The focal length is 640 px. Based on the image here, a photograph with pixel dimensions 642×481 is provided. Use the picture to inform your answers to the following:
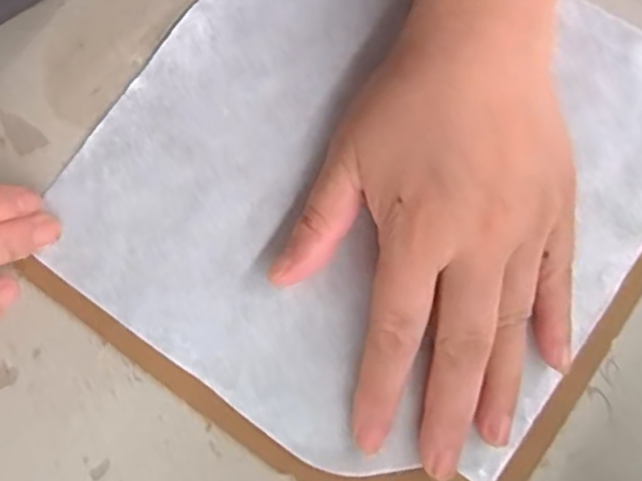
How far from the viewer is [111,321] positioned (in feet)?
0.841

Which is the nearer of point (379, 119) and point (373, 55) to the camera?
point (379, 119)

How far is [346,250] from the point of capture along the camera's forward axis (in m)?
0.264

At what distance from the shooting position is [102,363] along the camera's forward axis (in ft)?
0.838

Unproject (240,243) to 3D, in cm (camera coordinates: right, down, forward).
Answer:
(-3.3, 0.1, 26.3)

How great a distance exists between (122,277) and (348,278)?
91mm

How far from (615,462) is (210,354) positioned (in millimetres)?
158

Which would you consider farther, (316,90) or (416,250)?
(316,90)

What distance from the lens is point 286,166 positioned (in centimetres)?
26.8

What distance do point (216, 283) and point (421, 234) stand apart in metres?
0.084

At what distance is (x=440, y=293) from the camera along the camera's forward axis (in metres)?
0.242

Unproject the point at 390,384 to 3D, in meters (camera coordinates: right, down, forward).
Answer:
(0.025, 0.052, 0.245)

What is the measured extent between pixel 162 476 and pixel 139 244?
0.294ft

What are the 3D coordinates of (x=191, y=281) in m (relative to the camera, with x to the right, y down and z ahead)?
(-0.053, 0.016, 0.260)

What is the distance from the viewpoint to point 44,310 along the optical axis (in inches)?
10.10

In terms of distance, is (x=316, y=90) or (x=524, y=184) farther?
(x=316, y=90)

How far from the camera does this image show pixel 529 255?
24.6 centimetres

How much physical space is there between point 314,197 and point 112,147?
89 millimetres

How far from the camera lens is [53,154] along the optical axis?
26.3 centimetres

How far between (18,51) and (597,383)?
0.907ft

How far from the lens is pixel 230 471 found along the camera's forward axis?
255mm
